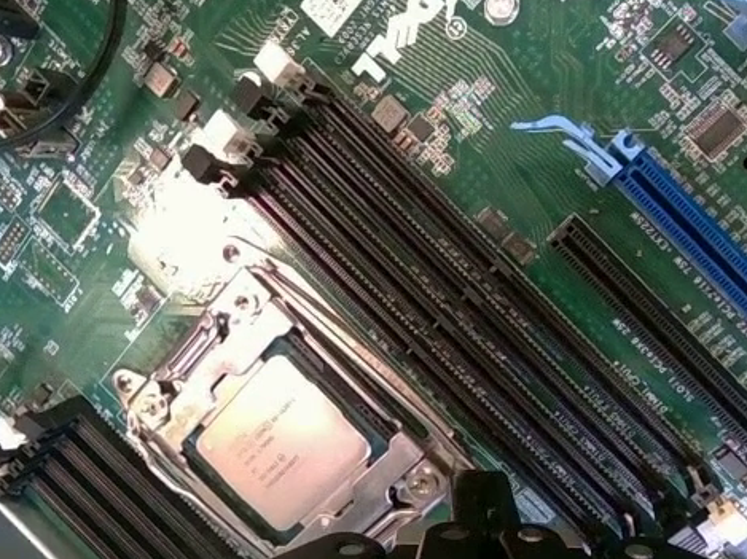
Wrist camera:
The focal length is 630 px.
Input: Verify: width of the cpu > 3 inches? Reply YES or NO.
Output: NO
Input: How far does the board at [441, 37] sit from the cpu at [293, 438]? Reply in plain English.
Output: From the cpu to the board it is 4.4 inches.
